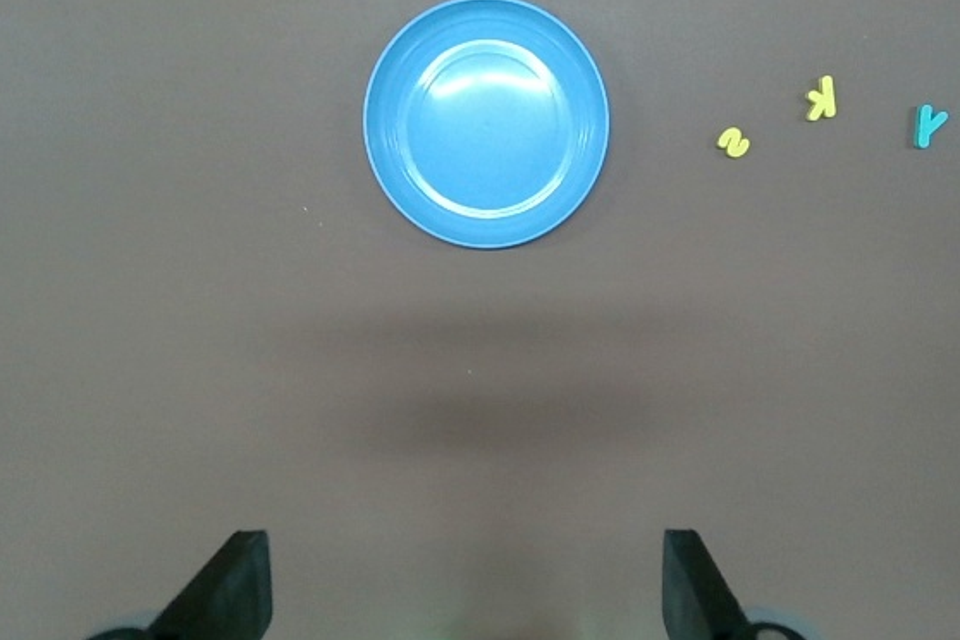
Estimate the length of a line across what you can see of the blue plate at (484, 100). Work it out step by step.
True span ≈ 19.7 cm
Edge pixels: (363, 122), (608, 122)
Span in the image = 608 - 363 = 245 px
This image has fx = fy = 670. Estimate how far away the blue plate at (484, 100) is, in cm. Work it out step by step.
Distance from the camera = focal length × true span / span in the image = 670 × 19.7 / 245 = 53.9 cm
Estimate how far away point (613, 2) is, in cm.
53.7
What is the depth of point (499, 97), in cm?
54.6
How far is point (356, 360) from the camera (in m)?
0.601
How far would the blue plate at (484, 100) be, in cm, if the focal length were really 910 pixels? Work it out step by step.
Distance from the camera = focal length × true span / span in the image = 910 × 19.7 / 245 = 73.2 cm
